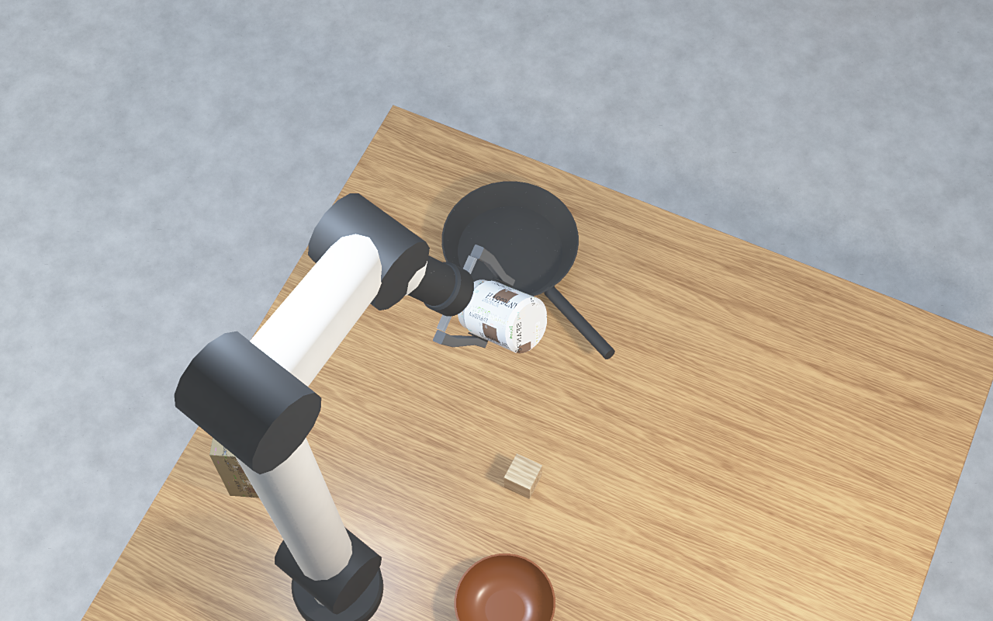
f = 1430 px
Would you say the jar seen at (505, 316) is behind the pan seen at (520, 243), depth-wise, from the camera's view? no
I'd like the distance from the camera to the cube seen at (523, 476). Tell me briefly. It's about 7.5 feet away.
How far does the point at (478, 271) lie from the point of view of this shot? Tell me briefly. Estimated at 8.3 feet.
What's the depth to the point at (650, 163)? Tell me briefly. Its depth is about 11.4 feet.
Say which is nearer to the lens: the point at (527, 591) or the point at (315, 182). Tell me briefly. the point at (527, 591)
